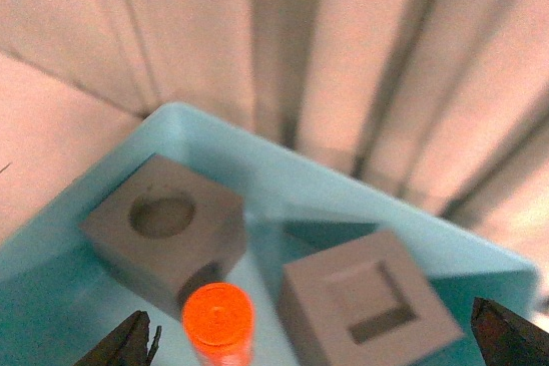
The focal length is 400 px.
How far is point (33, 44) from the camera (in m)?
0.476
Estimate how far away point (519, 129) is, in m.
0.249
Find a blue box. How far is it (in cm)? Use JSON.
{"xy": [32, 280], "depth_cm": 29.3}
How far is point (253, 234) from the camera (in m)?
0.392
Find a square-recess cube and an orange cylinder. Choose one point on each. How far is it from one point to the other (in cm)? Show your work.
Square-recess cube: at (361, 314), depth ≈ 26.7 cm
Orange cylinder: at (218, 310), depth ≈ 26.1 cm
Offset in the image plane ≈ 9.5 cm
Depth offset = 26.7 − 26.1 = 0.6 cm
Straight-line distance = √(offset in the image plane² + depth offset²) = √(9.5² + 0.6²) = 9.5 cm
